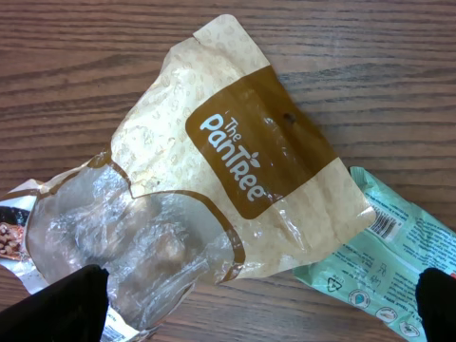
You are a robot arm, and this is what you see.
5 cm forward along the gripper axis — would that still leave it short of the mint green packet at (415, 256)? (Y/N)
Y

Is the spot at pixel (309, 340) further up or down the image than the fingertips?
In the image, the spot at pixel (309, 340) appears further down.

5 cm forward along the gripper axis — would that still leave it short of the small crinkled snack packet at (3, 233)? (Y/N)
Y

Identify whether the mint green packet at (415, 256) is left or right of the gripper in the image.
Looks like right.

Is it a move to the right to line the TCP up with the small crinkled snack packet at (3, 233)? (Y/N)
N

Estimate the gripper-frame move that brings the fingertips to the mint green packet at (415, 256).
Go 8.5 cm right, 5.0 cm down and 7.1 cm forward.

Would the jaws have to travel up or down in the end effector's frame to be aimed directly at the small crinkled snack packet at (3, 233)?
Move down.

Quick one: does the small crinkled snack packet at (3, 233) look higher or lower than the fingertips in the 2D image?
The small crinkled snack packet at (3, 233) is higher in the 2D image.

